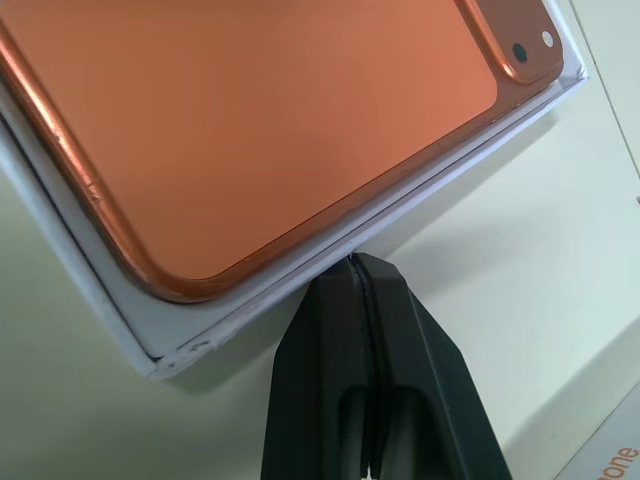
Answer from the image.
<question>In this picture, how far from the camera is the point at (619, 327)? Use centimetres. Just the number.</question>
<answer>15.1</answer>
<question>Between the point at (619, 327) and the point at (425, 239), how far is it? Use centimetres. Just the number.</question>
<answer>10.0</answer>
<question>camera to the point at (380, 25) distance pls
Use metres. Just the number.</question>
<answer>0.098</answer>
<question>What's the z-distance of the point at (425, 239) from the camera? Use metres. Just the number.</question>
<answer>0.114</answer>
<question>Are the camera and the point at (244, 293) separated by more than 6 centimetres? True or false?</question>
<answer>True.</answer>
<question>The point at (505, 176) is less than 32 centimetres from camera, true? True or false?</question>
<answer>True.</answer>
